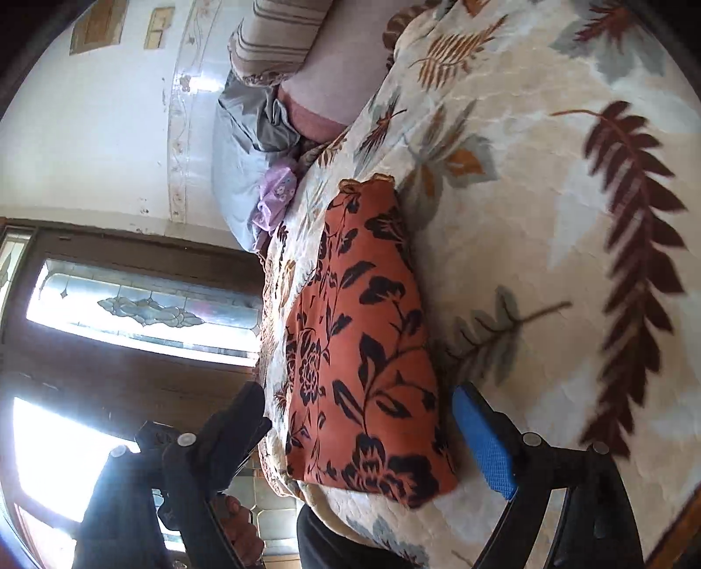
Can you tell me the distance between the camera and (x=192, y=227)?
1169mm

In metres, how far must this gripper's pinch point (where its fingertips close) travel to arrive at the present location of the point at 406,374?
0.04

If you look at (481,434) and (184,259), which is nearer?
(481,434)

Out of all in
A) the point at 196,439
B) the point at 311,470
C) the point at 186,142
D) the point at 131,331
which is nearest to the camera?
the point at 196,439

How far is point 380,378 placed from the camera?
0.501 feet

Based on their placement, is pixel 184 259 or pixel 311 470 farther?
pixel 184 259

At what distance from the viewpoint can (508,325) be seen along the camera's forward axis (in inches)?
5.50

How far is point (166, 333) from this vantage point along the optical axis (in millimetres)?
980

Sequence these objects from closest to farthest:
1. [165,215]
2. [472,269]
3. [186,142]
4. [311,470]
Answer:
[472,269]
[311,470]
[186,142]
[165,215]

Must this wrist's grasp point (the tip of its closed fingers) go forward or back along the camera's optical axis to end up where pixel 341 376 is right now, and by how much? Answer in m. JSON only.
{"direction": "forward", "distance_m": 0.044}

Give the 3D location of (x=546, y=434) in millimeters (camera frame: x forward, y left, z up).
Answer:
(99, -97, -64)

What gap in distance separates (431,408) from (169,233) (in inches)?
57.34

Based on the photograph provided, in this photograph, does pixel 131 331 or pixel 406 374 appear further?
pixel 131 331

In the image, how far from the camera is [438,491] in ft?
0.38

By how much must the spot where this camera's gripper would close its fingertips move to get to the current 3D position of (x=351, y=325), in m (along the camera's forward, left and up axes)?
(0.047, 0.003, 0.025)

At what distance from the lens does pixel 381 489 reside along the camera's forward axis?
0.13 m

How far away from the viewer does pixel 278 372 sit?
57.3cm

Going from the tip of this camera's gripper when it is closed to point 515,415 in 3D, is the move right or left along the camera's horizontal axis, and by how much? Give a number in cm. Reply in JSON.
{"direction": "right", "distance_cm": 8.6}

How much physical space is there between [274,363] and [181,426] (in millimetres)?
696

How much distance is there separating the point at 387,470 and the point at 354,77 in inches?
24.02

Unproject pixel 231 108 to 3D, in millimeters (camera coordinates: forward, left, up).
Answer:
(566, 365, 588)

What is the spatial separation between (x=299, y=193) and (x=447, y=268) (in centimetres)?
55.0

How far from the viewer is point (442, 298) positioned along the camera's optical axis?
0.636ft

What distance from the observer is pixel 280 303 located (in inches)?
27.18

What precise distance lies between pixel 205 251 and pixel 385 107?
3.829 ft

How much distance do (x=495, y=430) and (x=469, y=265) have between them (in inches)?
5.01

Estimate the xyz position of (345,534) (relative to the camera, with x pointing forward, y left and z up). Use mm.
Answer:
(256, 12, -291)
